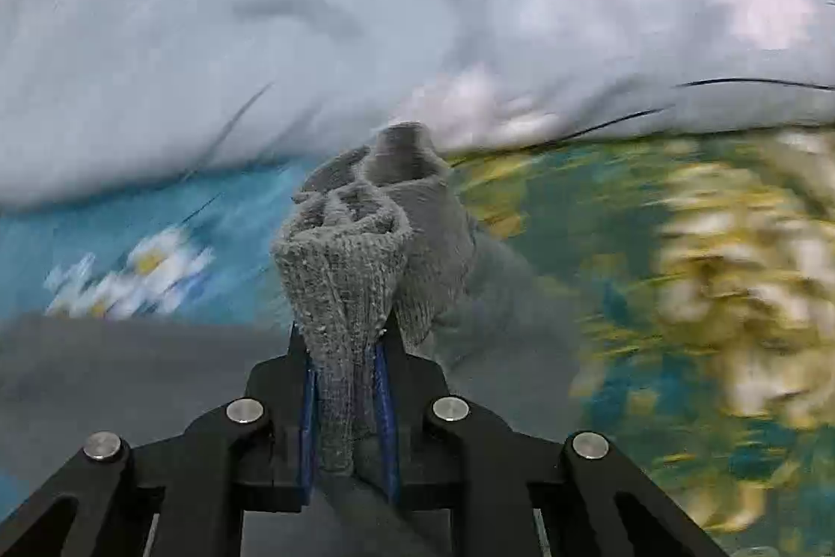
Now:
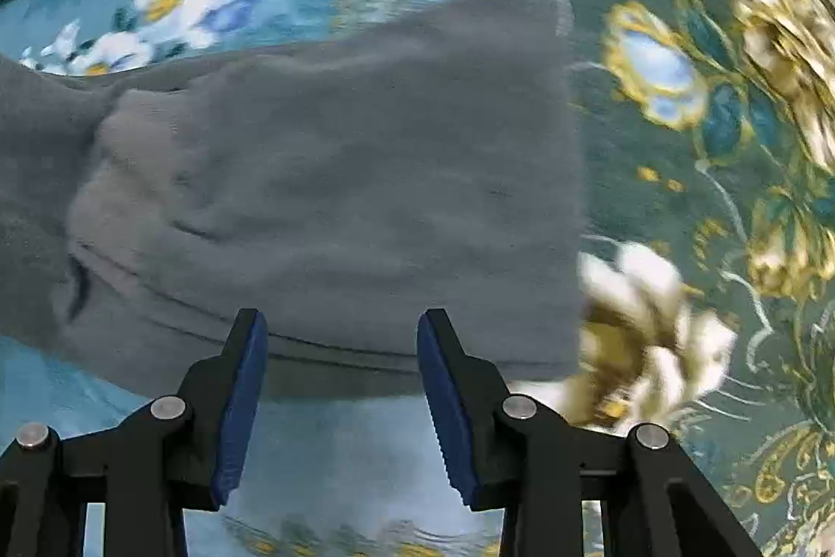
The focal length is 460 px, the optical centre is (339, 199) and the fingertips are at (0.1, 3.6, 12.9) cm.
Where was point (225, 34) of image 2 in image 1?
[185, 305]
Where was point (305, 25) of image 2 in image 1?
[239, 308]
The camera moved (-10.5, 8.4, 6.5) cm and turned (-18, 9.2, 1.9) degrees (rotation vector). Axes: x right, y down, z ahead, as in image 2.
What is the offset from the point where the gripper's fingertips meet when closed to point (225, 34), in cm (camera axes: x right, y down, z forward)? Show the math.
Same point in image 1: (185, 305)
Lens distortion: too large to triangulate
Depth: about 27.2 cm
Right of the camera: about -7.3 cm
Down from the camera: about -10.5 cm
From the fingertips = (right, down, depth) - fingertips = (-7.3, -10.5, 27.2) - (0.1, 3.6, 12.9) = (-7.4, -14.1, 14.3) cm
Is that point where the fingertips would close? no
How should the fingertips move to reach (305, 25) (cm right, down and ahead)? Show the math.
Same point in image 1: (239, 308)
Lens distortion: too large to triangulate
Depth: about 26.5 cm
Right of the camera: about -2.1 cm
Down from the camera: about -10.6 cm
From the fingertips = (right, down, depth) - fingertips = (-2.1, -10.6, 26.5) - (0.1, 3.6, 12.9) = (-2.2, -14.2, 13.6) cm
Is that point where the fingertips would close? no
